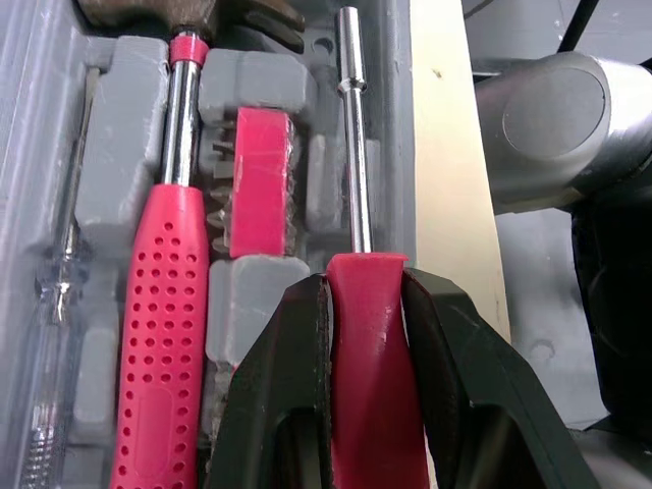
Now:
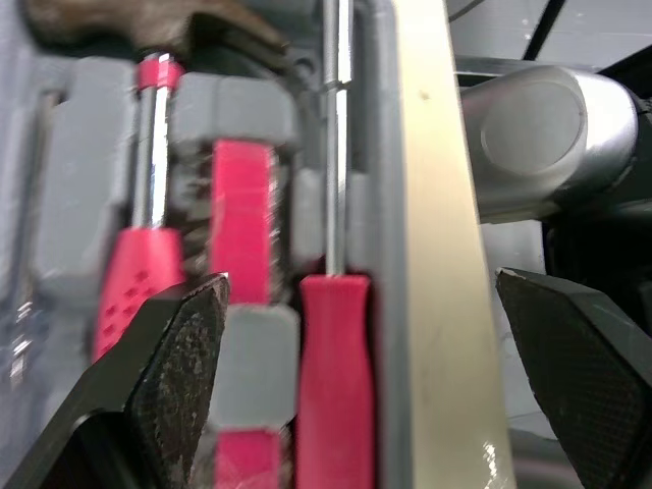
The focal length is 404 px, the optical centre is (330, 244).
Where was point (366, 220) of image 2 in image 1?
[376, 182]
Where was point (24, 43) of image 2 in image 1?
[73, 24]
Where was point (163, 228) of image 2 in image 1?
[190, 185]
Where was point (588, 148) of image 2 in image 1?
[610, 132]
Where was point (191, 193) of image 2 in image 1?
[215, 155]
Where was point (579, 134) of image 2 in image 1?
[601, 118]
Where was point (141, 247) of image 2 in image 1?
[169, 201]
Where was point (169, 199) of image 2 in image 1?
[196, 160]
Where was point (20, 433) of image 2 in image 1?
[62, 361]
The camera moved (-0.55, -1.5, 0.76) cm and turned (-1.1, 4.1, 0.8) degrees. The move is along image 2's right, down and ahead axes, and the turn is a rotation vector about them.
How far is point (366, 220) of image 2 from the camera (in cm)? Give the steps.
Same point in image 1: (376, 182)
Lens distortion: small
Without the rotation = (376, 182) rotated by (1.1, -4.1, -0.8) degrees = (346, 174)
Shift in y = 174 - 220 = -46 px
Pixels from centre = 174 - 244 = -70 px
Depth = (focal length * move down - pixels from centre * move ahead) / shift = (404 * (-1.5) - (-70) * 0.76) / (-46) = (-606 - (-53.2)) / (-46) = -552.8 / (-46) = 12.0 cm
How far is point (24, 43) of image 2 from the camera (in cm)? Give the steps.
Same point in image 1: (73, 24)
Lens distortion: small
Without the rotation = (73, 24) rotated by (1.1, -4.1, -0.8) degrees = (24, 6)
Shift in y = 6 - 43 = -37 px
Pixels from centre = 6 - 244 = -238 px
Depth = (focal length * move down - pixels from centre * move ahead) / shift = (404 * (-1.5) - (-238) * 0.76) / (-37) = (-606 - (-180.88)) / (-37) = -425.12 / (-37) = 11.5 cm
